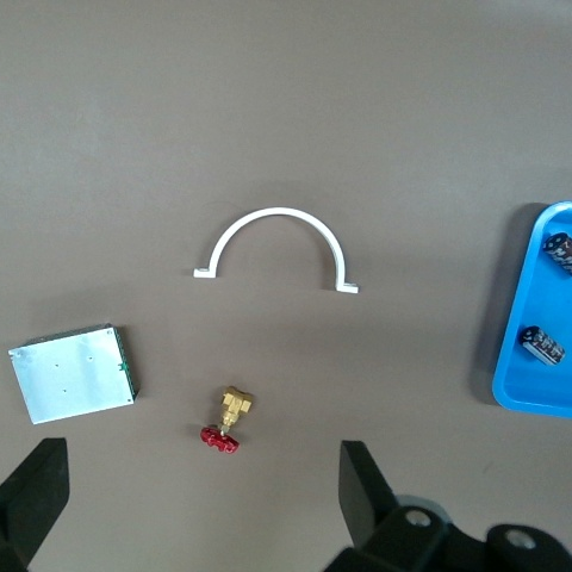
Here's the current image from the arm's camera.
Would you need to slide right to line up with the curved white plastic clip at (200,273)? No.
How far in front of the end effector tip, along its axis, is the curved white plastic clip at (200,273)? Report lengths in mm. Roughly 387 mm.
